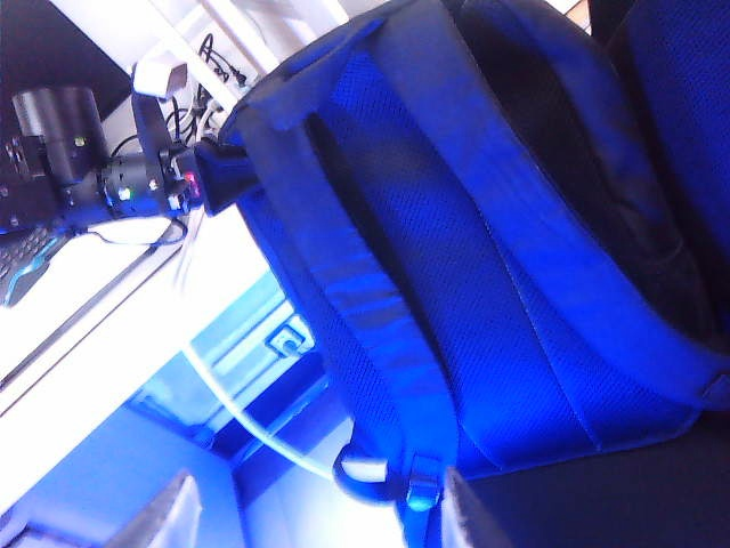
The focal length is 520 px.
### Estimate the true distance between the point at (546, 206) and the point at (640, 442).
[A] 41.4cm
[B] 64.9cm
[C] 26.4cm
C

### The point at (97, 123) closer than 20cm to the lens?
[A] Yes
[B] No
B

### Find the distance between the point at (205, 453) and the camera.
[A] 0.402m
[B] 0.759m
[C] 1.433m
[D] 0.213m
C

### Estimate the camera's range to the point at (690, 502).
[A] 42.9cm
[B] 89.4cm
A

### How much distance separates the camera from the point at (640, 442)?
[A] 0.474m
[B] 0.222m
A

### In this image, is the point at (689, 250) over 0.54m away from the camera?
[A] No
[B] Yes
A

